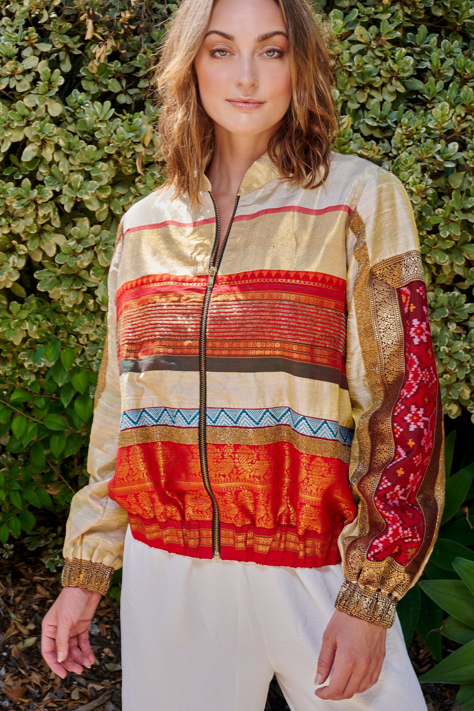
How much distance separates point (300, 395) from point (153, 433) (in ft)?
1.23

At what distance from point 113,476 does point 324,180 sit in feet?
2.99

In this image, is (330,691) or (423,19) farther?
(423,19)

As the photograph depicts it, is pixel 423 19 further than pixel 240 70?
Yes

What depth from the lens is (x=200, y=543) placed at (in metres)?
1.69

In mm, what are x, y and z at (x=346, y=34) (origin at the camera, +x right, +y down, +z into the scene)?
(377, -1107, 2531)

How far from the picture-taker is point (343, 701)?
1555 mm

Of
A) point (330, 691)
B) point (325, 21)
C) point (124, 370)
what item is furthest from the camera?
point (325, 21)

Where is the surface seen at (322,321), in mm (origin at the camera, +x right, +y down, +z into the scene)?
(182, -73, 1580)

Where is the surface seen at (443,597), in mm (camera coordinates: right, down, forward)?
(711, 831, 2551)

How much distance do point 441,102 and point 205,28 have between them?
40.5 inches

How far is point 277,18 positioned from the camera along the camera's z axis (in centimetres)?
166

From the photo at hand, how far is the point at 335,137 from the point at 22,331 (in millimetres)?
1357

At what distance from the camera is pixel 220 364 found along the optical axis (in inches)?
64.4

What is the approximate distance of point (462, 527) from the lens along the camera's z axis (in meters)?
2.99

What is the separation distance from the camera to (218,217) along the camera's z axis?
1780 mm

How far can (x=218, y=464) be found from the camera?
1.64m

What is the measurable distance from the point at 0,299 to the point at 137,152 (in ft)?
2.50

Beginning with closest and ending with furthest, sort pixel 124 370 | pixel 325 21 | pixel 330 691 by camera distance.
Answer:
pixel 330 691 < pixel 124 370 < pixel 325 21

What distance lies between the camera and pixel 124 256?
187cm

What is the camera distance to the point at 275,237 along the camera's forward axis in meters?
1.65

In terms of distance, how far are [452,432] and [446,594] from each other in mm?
672

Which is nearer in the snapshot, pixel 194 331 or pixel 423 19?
pixel 194 331
